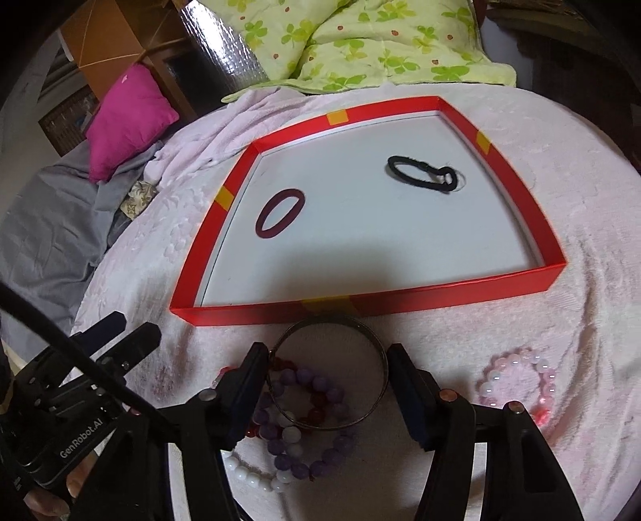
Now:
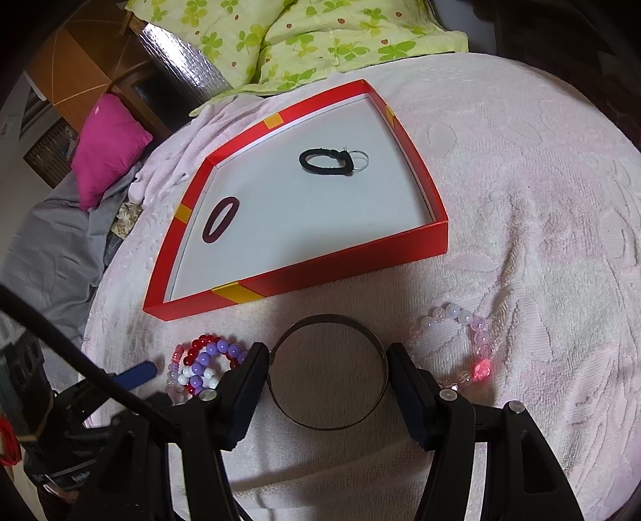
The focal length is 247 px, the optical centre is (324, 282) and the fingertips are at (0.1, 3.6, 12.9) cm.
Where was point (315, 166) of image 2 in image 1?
[406, 175]
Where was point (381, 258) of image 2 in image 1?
[499, 291]
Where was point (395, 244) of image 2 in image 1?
[516, 280]
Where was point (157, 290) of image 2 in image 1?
[188, 286]
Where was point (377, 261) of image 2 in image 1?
[497, 293]
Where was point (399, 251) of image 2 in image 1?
[515, 287]
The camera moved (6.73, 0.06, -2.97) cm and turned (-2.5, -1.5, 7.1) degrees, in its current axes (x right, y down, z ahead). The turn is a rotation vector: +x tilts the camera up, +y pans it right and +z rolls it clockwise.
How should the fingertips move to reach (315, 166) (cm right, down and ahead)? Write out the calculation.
In image 1: (406, 175)
Lens distortion: too large to triangulate
Depth: about 20.3 cm
Right of the camera: about -0.8 cm
Down from the camera: about -10.4 cm
From the fingertips = (right, down, depth) - fingertips = (-0.8, -10.4, 20.3) - (0.1, 3.6, 12.9) = (-0.9, -14.0, 7.4) cm
Is that point where the fingertips would close? no
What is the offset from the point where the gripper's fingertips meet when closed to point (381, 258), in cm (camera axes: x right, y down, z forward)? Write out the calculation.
In image 1: (499, 291)
Lens distortion: too large to triangulate
Depth: about 13.3 cm
Right of the camera = (x - centre x) * depth / focal length = (381 - 324) * 13.3 / 247 = 3.1 cm
Down from the camera = (y - centre y) * depth / focal length = (258 - 282) * 13.3 / 247 = -1.3 cm
From the fingertips = (right, down, depth) - fingertips = (3.1, -1.3, 13.3) - (0.1, 3.6, 12.9) = (3.0, -4.9, 0.4) cm
Is that point where the fingertips would close? no
